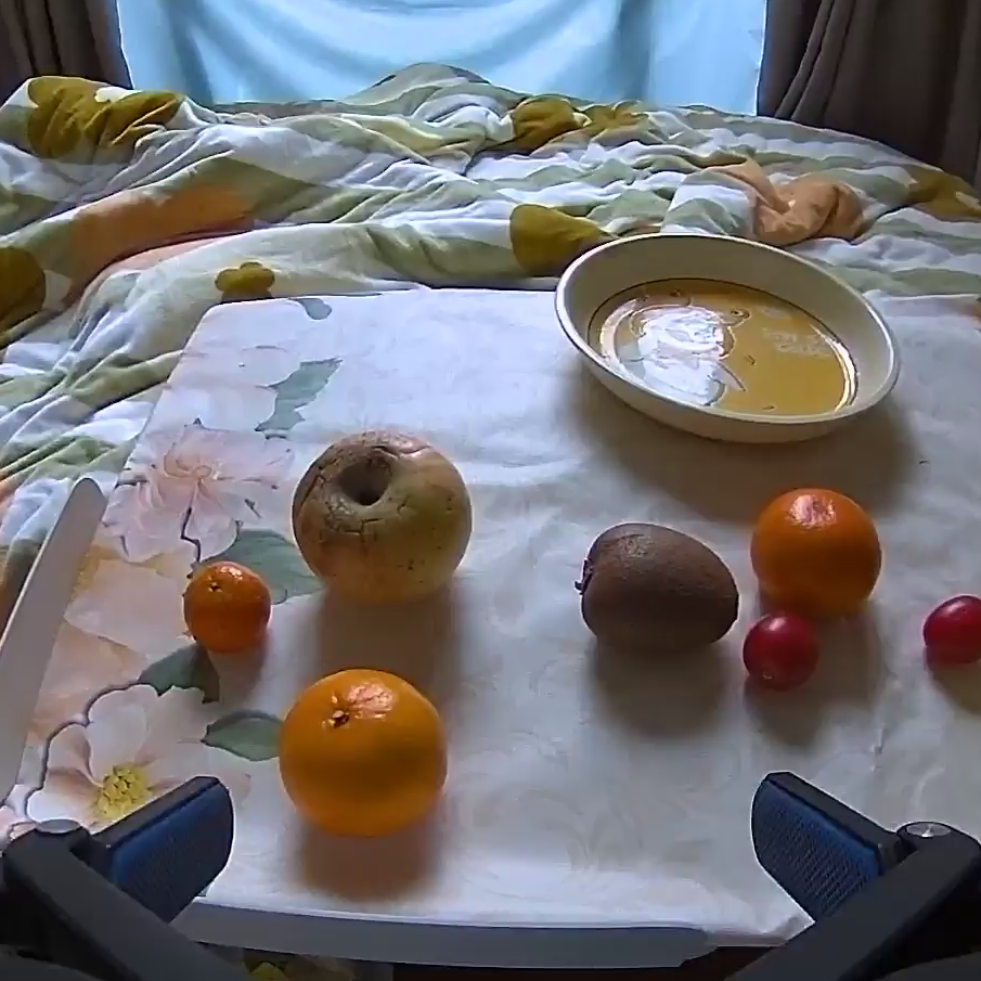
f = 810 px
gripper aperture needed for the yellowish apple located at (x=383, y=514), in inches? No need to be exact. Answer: 3 inches
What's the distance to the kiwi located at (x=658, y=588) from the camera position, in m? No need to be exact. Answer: 0.29 metres
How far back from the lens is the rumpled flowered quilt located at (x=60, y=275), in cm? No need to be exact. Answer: 84 centimetres
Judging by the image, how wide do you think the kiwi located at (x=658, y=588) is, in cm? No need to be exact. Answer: 6 centimetres
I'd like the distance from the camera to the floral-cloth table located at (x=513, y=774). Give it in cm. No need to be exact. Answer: 29 centimetres
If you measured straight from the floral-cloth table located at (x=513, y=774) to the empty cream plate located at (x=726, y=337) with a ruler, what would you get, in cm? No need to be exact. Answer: 30 centimetres
